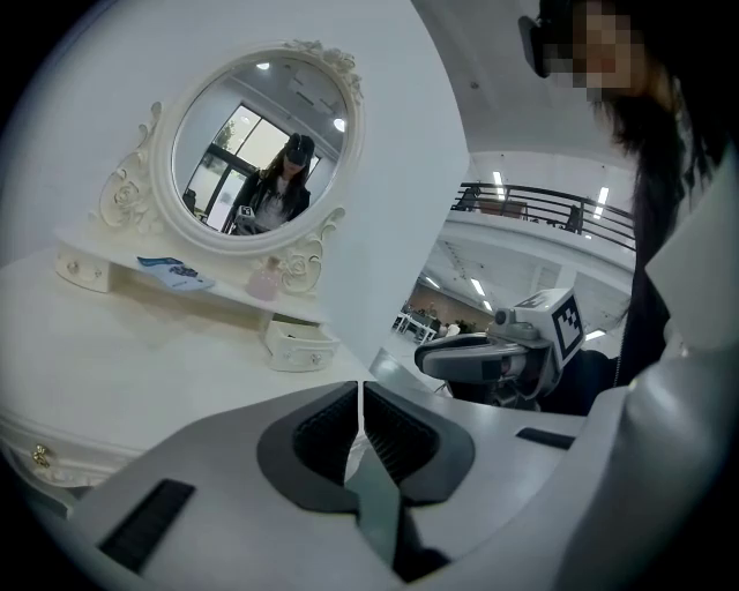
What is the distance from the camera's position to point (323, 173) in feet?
1.511

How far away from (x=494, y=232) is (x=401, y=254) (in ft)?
8.175

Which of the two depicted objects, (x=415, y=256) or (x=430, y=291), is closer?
(x=415, y=256)

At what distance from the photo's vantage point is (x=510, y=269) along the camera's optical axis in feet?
10.097

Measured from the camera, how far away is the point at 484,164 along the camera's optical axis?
3.633m

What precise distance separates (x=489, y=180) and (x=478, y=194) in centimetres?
183.5

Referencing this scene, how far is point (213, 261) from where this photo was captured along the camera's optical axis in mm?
351

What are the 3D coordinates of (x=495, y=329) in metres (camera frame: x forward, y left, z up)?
(0.185, -0.159, -0.043)

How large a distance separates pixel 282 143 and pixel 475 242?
3.088 metres

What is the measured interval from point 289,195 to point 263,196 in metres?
0.072

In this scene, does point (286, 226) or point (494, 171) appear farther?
point (494, 171)

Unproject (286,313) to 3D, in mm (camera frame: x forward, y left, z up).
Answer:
(406, 199, -47)

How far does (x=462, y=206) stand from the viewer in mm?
3101

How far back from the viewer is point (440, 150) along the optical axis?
2.281 feet

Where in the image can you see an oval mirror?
(260, 144)

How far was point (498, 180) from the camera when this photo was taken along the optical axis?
11.919 ft

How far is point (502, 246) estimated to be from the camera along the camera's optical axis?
218.3cm

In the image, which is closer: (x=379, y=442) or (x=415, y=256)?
(x=379, y=442)
